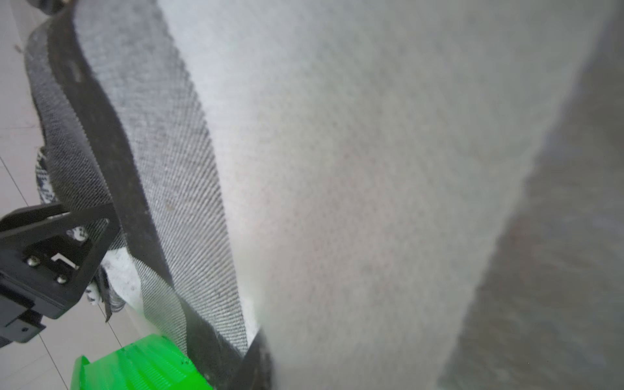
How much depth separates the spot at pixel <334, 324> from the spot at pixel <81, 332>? 54.6 cm
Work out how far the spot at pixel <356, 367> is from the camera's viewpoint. 6.7 cm
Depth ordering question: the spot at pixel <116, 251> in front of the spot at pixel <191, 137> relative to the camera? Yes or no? no
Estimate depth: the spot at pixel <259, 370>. 6.8 cm
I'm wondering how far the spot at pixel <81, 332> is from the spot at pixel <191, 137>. 90.0 cm
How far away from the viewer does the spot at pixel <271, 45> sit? 4.9 cm
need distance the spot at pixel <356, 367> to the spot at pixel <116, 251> 24.5 cm
